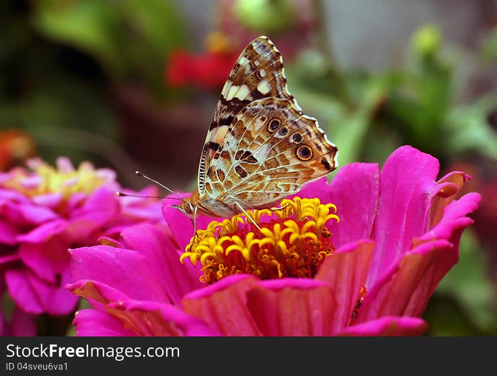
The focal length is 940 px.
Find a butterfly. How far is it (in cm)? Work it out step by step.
Location: (257, 141)
Opposite edges: (234, 214), (279, 53)
Apparent span = √((279 − 234)² + (214 − 53)²) = 167 px
Actual span ≈ 3.1 cm
Depth = focal length × actual span / apparent span = 940 × 3.1 / 167 = 17.4 cm
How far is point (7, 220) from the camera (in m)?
0.191
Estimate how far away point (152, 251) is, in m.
0.166
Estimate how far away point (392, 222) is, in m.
0.168
